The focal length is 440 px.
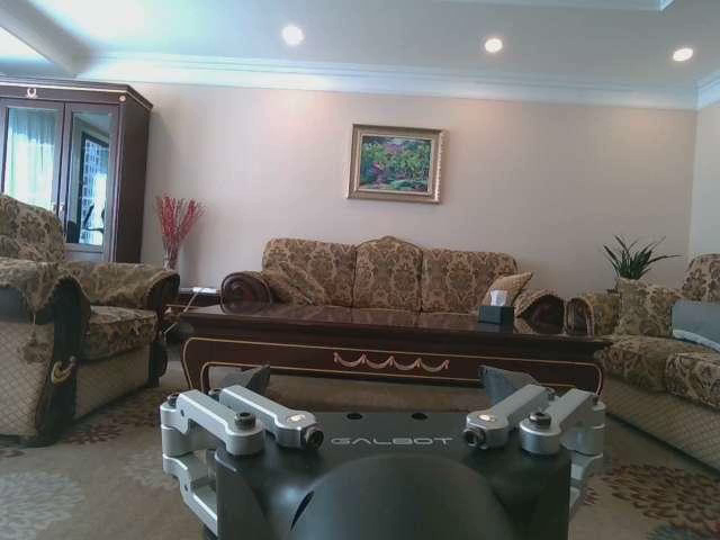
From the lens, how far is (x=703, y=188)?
368.6 centimetres

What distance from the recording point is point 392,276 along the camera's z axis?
3.494 meters

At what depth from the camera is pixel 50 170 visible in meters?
3.510

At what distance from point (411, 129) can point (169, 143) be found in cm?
211.4

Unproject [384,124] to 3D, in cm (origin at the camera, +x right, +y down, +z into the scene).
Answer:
(25.7, -128.8, 381.8)

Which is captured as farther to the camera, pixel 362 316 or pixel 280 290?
pixel 280 290

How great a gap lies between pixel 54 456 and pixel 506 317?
1.878 metres

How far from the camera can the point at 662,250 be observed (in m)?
3.777

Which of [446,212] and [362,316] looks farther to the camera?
[446,212]

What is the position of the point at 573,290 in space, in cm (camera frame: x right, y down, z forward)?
(186.4, 15.6, 373.9)

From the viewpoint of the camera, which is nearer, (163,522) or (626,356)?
(163,522)

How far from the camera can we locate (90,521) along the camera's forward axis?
115.2cm

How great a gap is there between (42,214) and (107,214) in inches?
47.06

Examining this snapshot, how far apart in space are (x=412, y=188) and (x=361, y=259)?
805 millimetres

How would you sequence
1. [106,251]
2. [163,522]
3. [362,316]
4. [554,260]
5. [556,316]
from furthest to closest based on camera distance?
[554,260] > [106,251] > [556,316] > [362,316] > [163,522]

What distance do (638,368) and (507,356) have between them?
789 millimetres

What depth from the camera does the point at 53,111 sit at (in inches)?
135.95

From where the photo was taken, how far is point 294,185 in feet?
12.575

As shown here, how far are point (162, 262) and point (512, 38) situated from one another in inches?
130.79

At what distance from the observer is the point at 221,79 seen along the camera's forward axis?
3.839 metres

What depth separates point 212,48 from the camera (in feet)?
12.059

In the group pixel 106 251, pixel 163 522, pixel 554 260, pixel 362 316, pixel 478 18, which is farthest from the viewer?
pixel 554 260

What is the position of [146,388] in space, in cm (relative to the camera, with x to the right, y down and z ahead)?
(-113.2, 63.4, 238.7)
